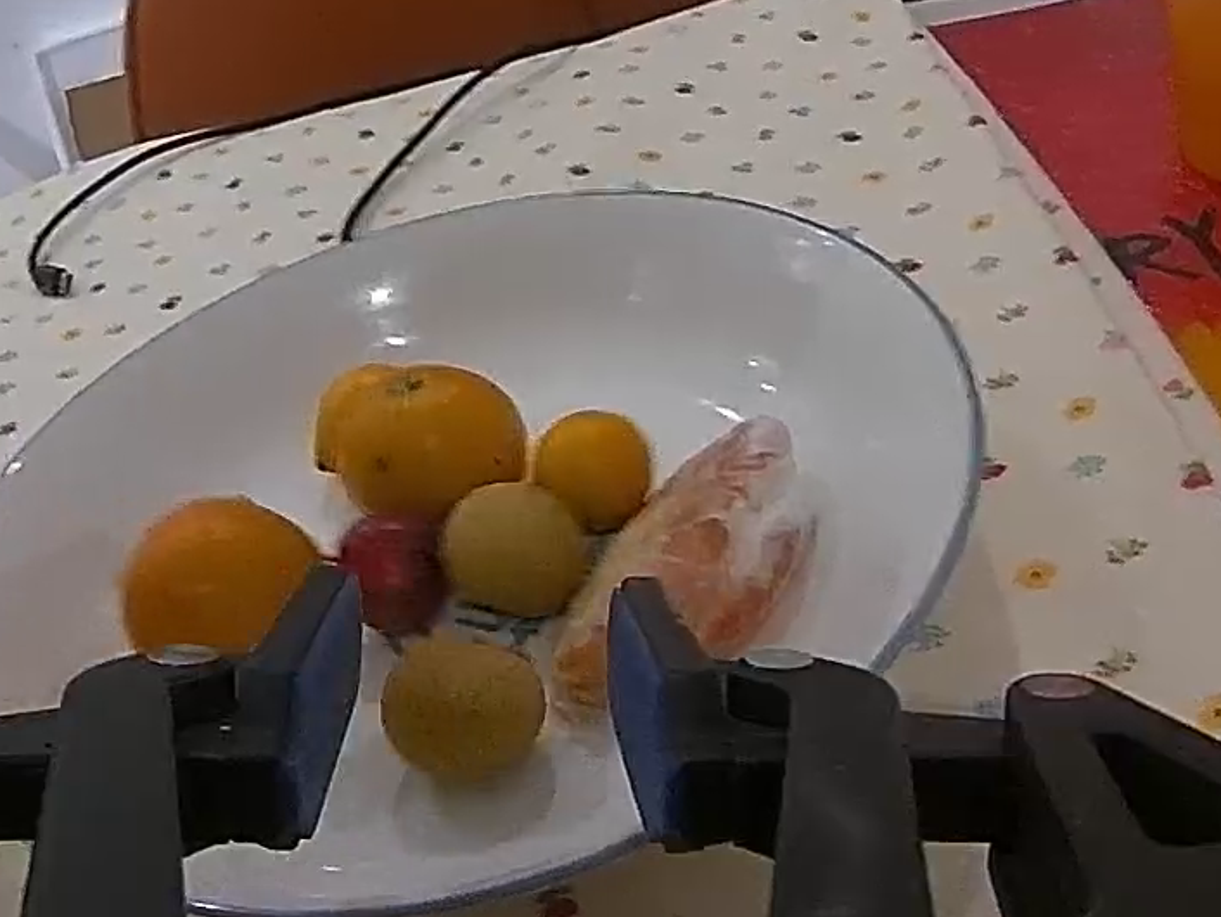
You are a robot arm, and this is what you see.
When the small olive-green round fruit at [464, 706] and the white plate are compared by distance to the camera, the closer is the small olive-green round fruit.
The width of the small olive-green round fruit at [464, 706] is 2.6 centimeters.
